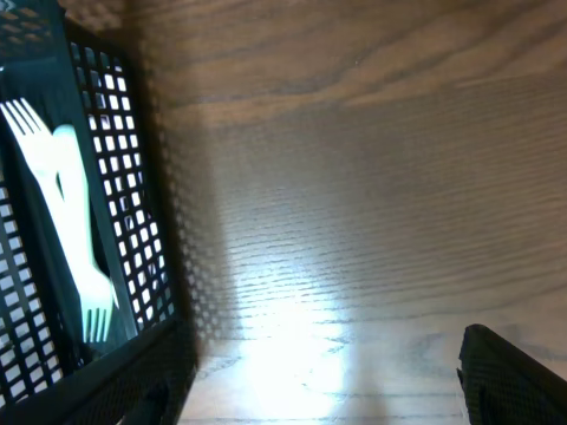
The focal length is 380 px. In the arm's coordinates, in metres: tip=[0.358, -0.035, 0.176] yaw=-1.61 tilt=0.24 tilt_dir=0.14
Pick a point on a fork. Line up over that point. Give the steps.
Fork: pixel (50, 151)
Where the gripper would land: (336, 209)
Gap right in the picture: about -0.207 m
Gap up in the picture: about 0.041 m
Picture right, in the arm's axes = (cos(yaw), sin(yaw)) = (cos(-1.61), sin(-1.61)) = (-0.039, -0.999)
Picture up, in the arm's axes = (-sin(yaw), cos(yaw)) = (0.999, -0.039)
Move = gap right * picture right + gap up * picture up = -0.207 * (-0.039, -0.999) + 0.041 * (0.999, -0.039) = (0.049, 0.205) m
Target = tip + move = (0.358, -0.035) + (0.049, 0.205) = (0.407, 0.170) m
Length of the move = sqrt(0.049^2 + 0.205^2) = 0.211 m
Lined up already (within 0.02 m)? 0.211 >= 0.02, so no
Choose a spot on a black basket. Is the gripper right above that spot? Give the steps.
Black basket: pixel (24, 54)
Where the gripper would land: (336, 209)
Gap right in the picture: about -0.212 m
Gap up in the picture: about 0.106 m
Picture right, in the arm's axes = (cos(yaw), sin(yaw)) = (cos(-1.61), sin(-1.61)) = (-0.039, -0.999)
Picture up, in the arm's axes = (-sin(yaw), cos(yaw)) = (0.999, -0.039)
Move = gap right * picture right + gap up * picture up = -0.212 * (-0.039, -0.999) + 0.106 * (0.999, -0.039) = (0.114, 0.208) m
Target = tip + move = (0.358, -0.035) + (0.114, 0.208) = (0.472, 0.173) m
Length of the move = sqrt(0.114^2 + 0.208^2) = 0.237 m
Lined up (within 0.02 m)? 0.237 >= 0.02, so no
